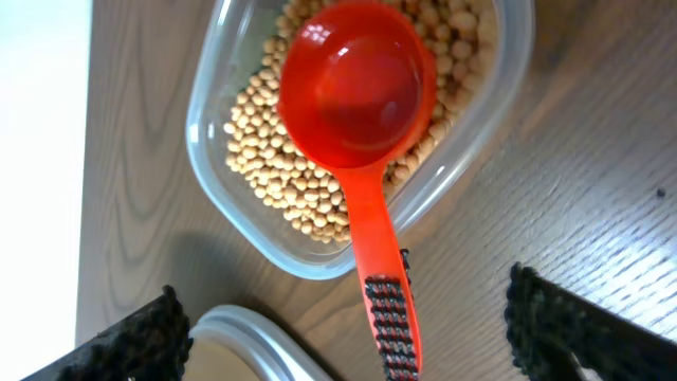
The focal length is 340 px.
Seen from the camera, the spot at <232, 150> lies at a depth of 19.0 centimetres.
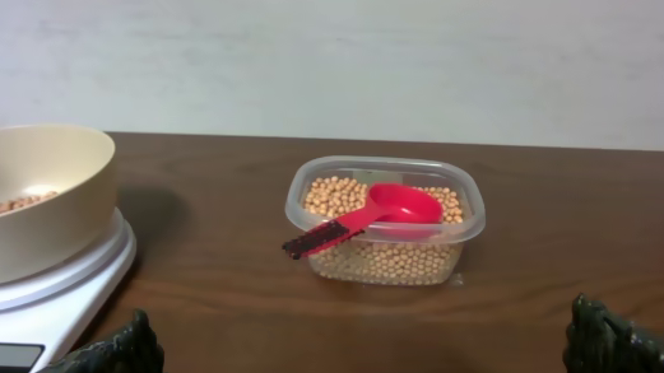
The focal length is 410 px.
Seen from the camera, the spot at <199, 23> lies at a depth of 55.4 centimetres.
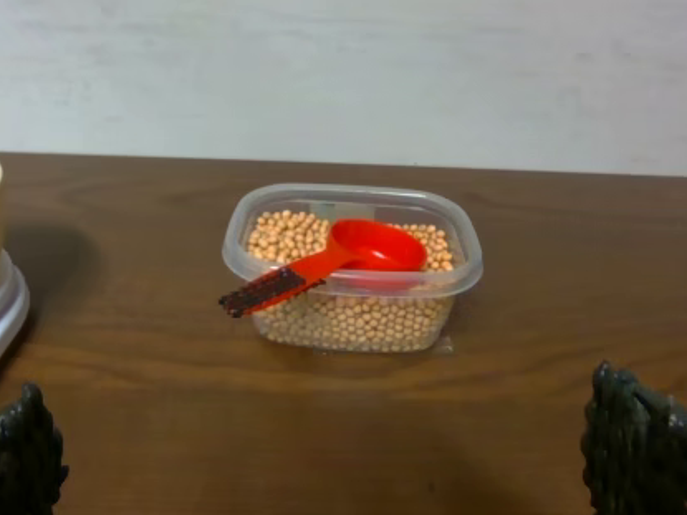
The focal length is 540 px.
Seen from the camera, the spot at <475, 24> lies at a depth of 54.3 centimetres.
